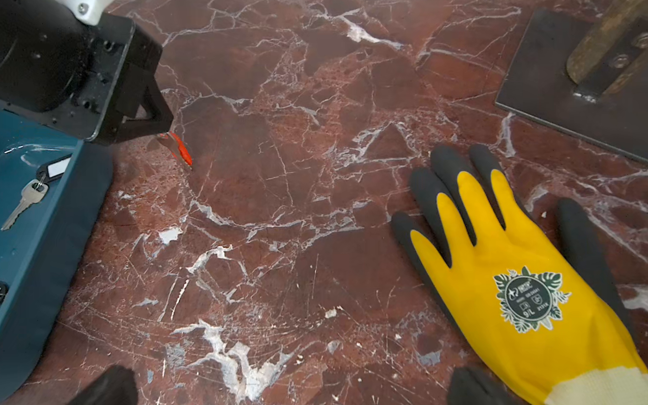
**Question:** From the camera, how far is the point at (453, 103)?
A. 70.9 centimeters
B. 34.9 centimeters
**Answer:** B. 34.9 centimeters

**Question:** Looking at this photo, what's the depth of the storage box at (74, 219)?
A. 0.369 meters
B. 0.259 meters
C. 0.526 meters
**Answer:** B. 0.259 meters

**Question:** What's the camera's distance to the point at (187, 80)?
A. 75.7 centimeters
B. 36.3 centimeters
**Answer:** B. 36.3 centimeters

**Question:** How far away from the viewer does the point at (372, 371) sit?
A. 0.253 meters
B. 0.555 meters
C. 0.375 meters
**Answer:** A. 0.253 meters

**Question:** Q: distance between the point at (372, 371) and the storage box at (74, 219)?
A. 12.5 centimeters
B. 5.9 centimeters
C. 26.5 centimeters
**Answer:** C. 26.5 centimeters

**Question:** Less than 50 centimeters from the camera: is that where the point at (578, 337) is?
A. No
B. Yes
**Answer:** B. Yes

